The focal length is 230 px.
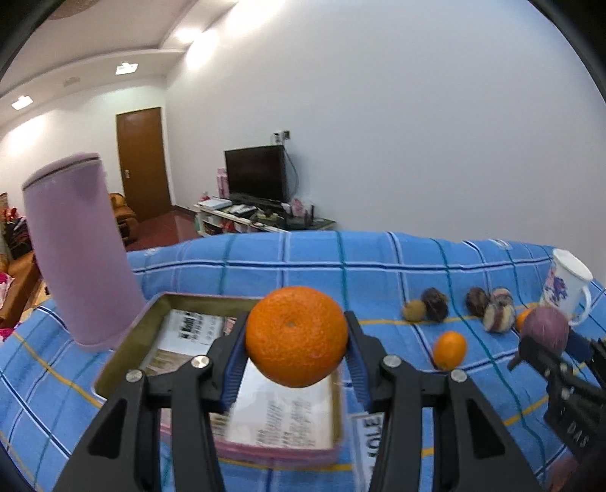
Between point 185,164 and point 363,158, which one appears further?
point 185,164

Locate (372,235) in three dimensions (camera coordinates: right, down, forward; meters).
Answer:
(0.109, -0.034, 0.320)

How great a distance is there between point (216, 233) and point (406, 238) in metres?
2.11

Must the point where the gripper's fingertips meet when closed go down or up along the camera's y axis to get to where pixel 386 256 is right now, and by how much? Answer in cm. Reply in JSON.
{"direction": "up", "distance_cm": 3.8}

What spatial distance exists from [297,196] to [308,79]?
929 millimetres

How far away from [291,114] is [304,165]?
423 mm

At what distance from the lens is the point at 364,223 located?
4.771ft

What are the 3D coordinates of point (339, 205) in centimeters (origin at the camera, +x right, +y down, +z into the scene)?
(29.4, -36.6, 153.4)

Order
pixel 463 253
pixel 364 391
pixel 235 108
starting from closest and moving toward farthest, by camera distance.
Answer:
pixel 364 391 → pixel 463 253 → pixel 235 108

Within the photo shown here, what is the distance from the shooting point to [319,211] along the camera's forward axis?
167.3 cm

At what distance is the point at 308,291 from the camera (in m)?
0.10

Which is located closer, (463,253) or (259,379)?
(259,379)

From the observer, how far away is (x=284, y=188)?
165.1 centimetres

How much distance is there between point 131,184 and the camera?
3.14 m

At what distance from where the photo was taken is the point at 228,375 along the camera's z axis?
0.07 meters

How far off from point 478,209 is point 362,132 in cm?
80.7

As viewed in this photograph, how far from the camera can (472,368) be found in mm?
168

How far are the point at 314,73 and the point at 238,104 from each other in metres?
0.94

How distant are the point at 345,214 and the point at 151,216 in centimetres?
366.4

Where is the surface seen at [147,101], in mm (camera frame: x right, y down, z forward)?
(-2662, -2810, 2783)

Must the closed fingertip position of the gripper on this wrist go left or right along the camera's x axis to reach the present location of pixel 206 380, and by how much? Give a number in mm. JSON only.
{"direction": "left", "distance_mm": 32}

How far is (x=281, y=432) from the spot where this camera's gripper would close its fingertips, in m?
0.10

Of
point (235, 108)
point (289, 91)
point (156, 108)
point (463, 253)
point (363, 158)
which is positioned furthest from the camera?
point (156, 108)

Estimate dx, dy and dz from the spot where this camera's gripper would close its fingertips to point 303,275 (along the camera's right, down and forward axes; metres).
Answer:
(0.009, -0.014, 0.163)

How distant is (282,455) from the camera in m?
0.10

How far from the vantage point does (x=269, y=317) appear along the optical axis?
0.303 feet

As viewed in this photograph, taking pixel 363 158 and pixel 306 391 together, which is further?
pixel 363 158
